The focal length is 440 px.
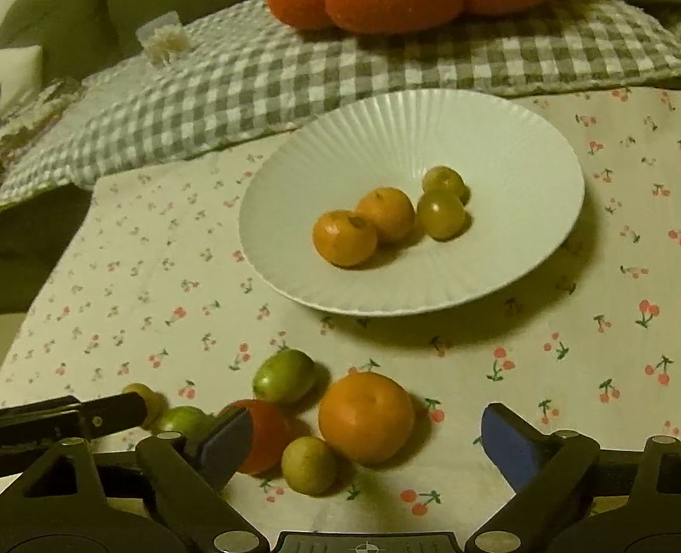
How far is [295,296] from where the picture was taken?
217 millimetres

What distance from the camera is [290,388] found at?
213 millimetres

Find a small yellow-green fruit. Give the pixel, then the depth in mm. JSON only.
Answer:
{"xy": [310, 466], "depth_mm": 182}

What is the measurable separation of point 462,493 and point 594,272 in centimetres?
13.9

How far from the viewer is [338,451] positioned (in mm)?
187

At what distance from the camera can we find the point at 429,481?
0.178 m

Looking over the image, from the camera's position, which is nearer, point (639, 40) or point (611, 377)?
point (611, 377)

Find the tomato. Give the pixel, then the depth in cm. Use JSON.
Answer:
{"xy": [267, 443], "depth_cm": 19.1}

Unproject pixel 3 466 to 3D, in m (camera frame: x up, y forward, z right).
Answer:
(-0.072, 0.128, -0.137)

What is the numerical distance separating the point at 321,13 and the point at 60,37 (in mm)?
999

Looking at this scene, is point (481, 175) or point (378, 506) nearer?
point (378, 506)

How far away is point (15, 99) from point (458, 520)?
54.34 inches

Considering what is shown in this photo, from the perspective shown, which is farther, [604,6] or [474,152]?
[604,6]

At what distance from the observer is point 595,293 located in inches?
8.24

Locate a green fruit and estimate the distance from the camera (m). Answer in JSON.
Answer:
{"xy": [284, 377], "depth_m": 0.214}

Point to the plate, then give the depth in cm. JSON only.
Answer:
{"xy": [410, 131], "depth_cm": 31.8}

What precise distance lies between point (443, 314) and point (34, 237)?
2.466 ft

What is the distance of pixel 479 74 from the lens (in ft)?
1.141

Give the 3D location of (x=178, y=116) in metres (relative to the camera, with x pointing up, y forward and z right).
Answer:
(0.180, 0.453, -0.182)

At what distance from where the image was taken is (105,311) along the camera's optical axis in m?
0.341

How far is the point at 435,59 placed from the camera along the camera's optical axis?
366 mm
